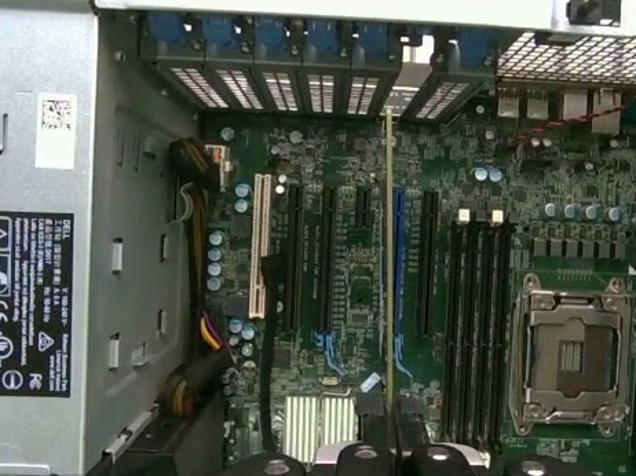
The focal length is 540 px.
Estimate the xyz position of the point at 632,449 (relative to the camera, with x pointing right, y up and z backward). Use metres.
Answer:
(0.203, -0.137, -0.336)

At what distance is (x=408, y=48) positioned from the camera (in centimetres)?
22.6

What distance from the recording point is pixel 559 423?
0.336 meters

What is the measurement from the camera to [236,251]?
1.113 feet

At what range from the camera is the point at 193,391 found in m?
0.274

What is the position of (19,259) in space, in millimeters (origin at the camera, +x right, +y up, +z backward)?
(-103, -7, -194)

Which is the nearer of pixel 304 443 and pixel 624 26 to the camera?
pixel 624 26

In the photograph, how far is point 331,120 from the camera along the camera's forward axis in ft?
1.101

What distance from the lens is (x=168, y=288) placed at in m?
0.294

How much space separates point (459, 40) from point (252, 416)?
25.0cm

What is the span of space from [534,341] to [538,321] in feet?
0.045

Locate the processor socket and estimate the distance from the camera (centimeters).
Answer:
(569, 355), 33.4 centimeters

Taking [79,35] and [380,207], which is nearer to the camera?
[79,35]

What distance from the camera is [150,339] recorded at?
268mm

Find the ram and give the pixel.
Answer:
(390,253)

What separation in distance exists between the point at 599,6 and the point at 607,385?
0.815ft

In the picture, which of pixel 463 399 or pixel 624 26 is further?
pixel 463 399

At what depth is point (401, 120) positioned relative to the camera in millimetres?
333

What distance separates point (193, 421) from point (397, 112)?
20.0 cm
